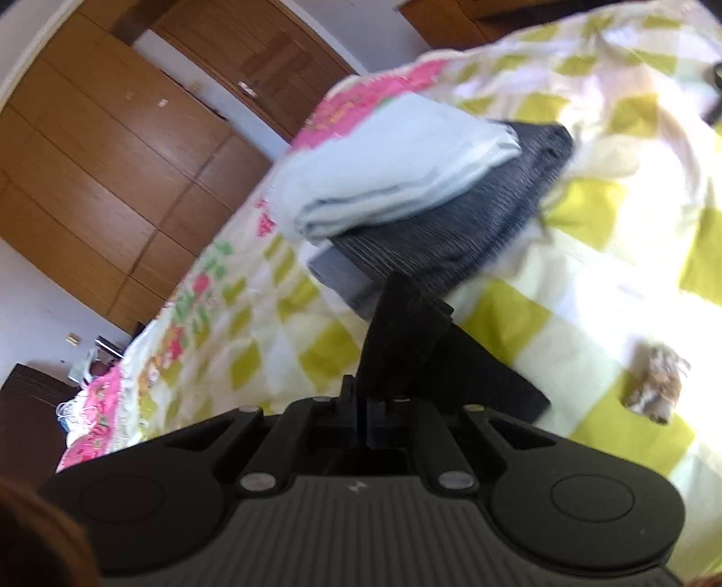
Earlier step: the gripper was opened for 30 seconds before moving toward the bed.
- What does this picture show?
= A black gripper is over a bed with a yellow-and-white checked, floral-edged cover and a stack of folded cloth on it, in a room with wooden cabinets and a door.
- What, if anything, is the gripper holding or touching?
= The gripper doesn't appear to be holding anything.
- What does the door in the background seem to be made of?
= It seems to be made of wood.
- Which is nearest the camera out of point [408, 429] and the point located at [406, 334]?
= point [408, 429]
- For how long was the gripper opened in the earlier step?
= It was opened for 30 seconds.
